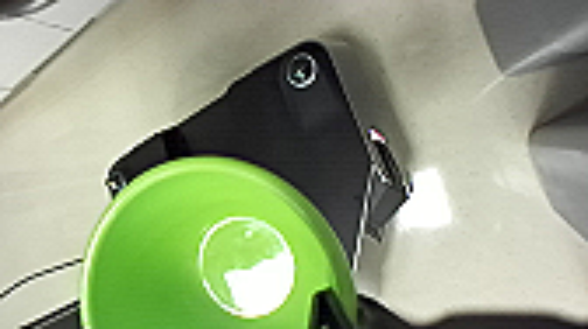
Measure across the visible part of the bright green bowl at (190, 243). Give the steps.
Actual span ~ 12.2 cm
Endpoints: (92, 243), (337, 243)
Apparent span = 337 - 92 = 245 px
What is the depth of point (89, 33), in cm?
116.0
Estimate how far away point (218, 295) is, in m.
0.178
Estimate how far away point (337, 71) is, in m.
0.515
